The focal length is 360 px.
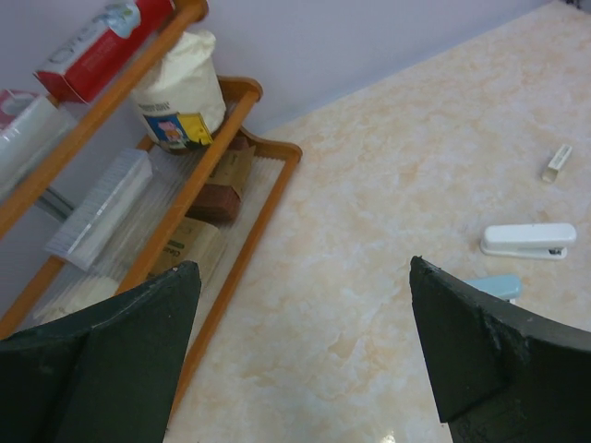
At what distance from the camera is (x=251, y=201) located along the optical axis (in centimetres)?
64.6

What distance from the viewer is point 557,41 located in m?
0.723

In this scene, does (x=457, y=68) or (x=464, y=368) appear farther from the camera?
(x=457, y=68)

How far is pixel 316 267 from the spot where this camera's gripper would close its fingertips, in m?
0.408

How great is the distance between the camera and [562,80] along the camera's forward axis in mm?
661

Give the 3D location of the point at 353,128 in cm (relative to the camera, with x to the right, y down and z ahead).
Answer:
(10.3, -18.2, 70.3)

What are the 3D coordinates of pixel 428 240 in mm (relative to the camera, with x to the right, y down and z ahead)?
(192, 28, 541)

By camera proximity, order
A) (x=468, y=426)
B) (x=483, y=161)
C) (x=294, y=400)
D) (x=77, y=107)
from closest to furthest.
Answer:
1. (x=468, y=426)
2. (x=77, y=107)
3. (x=294, y=400)
4. (x=483, y=161)

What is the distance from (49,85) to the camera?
385 mm

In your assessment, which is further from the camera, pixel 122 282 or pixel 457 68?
pixel 457 68

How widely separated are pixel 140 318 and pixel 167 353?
0.95 inches

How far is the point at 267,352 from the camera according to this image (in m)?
0.496

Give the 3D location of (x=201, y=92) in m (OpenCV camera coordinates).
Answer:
(-0.128, -0.168, 0.466)

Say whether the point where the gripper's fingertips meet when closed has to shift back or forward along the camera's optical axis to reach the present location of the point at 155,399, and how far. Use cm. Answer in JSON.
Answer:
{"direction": "back", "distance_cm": 4.2}

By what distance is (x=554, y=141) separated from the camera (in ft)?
1.942

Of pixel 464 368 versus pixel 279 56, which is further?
pixel 279 56

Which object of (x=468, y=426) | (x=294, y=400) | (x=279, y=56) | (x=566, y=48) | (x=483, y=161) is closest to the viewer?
(x=468, y=426)

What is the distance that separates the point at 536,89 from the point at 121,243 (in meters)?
0.750

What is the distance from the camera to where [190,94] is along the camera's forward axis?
45.4 centimetres

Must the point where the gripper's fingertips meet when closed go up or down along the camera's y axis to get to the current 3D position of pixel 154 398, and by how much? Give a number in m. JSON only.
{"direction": "down", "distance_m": 0.033}

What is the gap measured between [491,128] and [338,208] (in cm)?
31.0

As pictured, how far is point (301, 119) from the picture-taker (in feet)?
2.452

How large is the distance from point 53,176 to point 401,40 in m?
0.679

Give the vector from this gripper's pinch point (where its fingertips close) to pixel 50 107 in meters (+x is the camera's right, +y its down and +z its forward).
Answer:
(-0.249, -0.133, 0.205)

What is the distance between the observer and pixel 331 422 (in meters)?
0.434

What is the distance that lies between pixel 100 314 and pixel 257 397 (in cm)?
42.9

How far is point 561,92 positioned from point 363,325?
562mm
